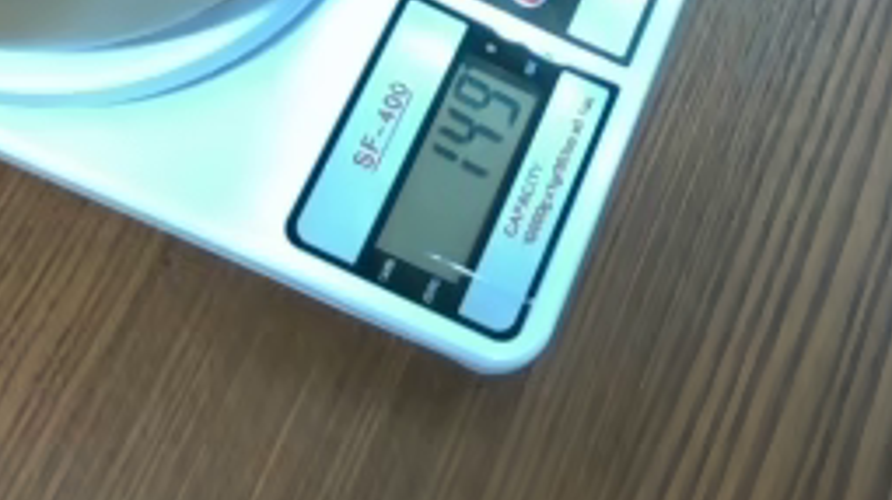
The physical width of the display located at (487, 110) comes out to 21 millimetres.
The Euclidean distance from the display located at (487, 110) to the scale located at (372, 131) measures 27 millimetres.
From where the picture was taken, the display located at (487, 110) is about 263 millimetres away.
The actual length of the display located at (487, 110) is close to 51 millimetres.
